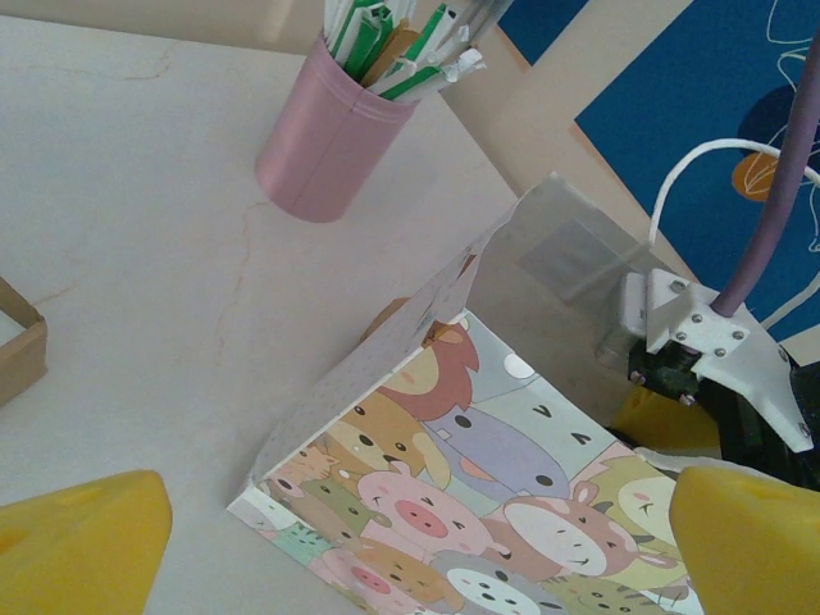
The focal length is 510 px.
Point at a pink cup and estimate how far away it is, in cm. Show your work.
Position in the image: (335, 131)
Endpoints: (283, 110), (372, 171)
Size in pixels = sqrt((372 - 283)^2 + (171 - 110)^2) = 108 px
Real size ≈ 9.6 cm
Depth = focal length * real size / size in pixels = 510 * 9.6 / 108 = 45.3 cm
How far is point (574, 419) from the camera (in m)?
0.16
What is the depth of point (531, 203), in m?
0.24
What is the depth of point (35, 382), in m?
0.31
